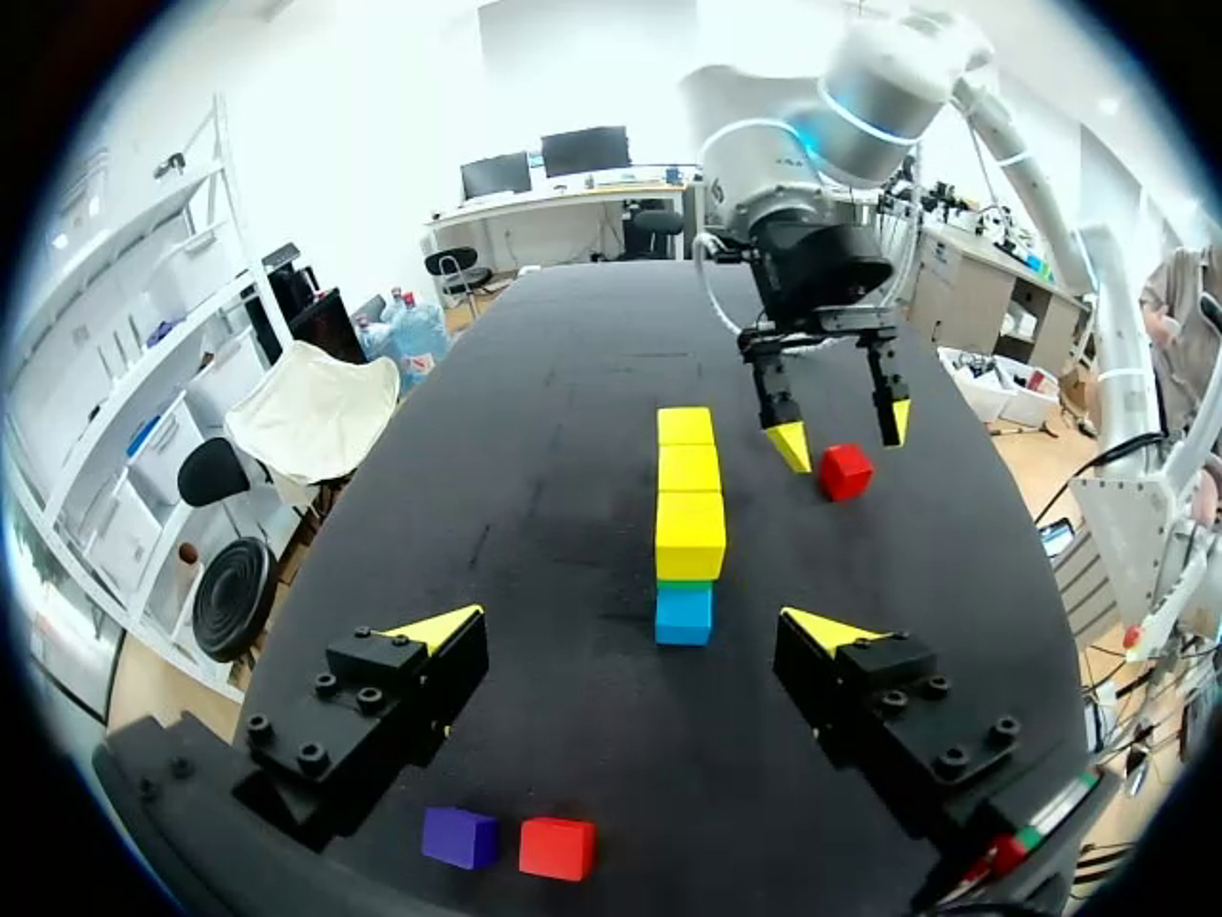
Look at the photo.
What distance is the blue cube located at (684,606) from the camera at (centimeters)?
Roughly 20.8 cm from the viewpoint.

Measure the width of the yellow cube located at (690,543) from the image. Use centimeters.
I'd estimate 3.0 cm.

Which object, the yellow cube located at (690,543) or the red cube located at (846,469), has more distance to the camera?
The more distant is the red cube.

